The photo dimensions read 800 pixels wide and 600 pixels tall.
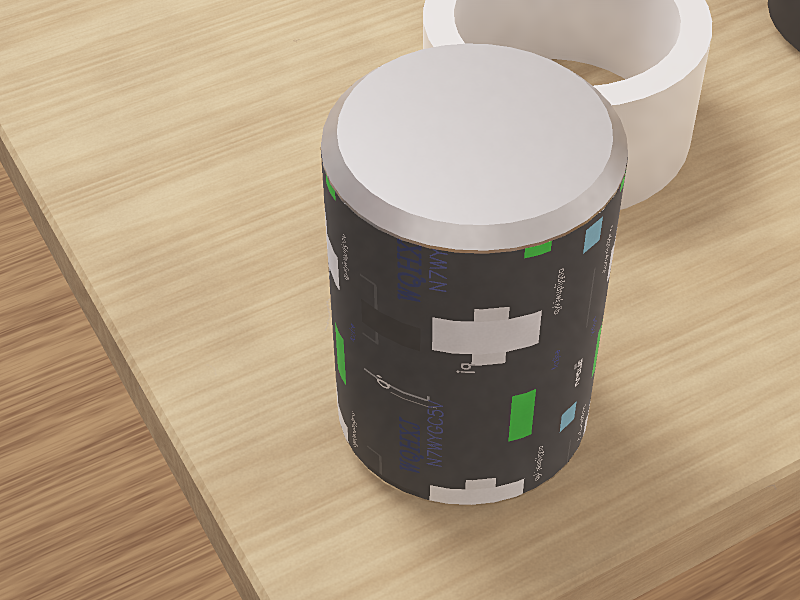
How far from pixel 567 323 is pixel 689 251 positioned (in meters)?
0.130

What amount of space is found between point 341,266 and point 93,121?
0.646ft

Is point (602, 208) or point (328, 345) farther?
point (328, 345)

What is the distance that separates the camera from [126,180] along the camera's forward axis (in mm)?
480

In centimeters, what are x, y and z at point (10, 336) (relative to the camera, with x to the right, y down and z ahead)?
(-47.3, 4.4, 167.3)

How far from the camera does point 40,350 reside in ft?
5.438

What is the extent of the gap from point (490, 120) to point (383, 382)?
7.3 centimetres

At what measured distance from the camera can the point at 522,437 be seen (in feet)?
1.194

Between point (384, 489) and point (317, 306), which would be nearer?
point (384, 489)

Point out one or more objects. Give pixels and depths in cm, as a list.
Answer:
- can (469, 266): 31.2 cm

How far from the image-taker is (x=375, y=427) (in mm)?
372

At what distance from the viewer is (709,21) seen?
1.508ft

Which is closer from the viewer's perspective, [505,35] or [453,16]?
[453,16]

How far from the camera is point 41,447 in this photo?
1.561 meters

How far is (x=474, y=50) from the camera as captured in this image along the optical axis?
1.147ft

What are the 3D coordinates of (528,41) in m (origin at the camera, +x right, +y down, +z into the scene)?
(0.048, -0.097, 0.516)

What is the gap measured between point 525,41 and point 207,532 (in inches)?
8.77

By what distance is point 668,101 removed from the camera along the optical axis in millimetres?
442
